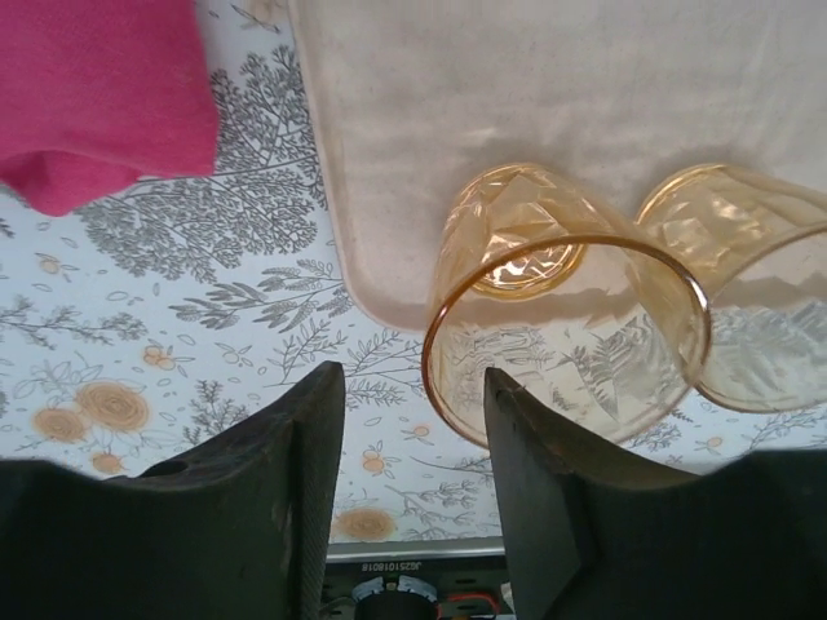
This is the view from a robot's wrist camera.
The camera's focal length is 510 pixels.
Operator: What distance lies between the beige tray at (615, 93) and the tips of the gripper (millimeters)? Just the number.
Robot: 134
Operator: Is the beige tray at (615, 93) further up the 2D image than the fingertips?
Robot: yes
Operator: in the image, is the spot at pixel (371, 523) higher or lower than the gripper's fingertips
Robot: lower
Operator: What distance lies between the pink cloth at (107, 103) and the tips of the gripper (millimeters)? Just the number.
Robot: 133
